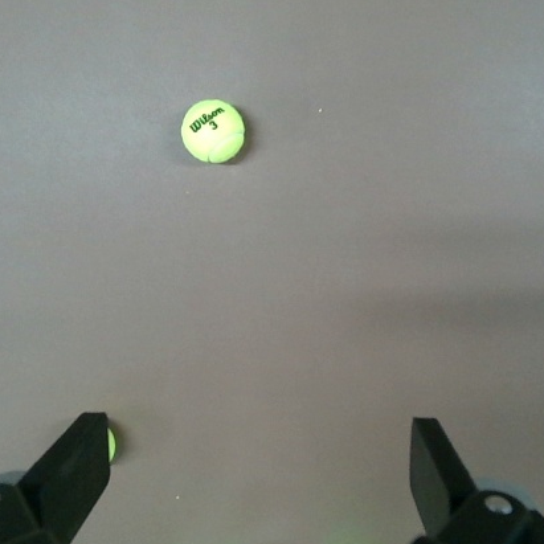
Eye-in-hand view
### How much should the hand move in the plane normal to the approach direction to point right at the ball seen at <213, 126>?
7.3 cm to the left, 16.1 cm up.

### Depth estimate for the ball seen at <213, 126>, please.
Around 53.9 cm.

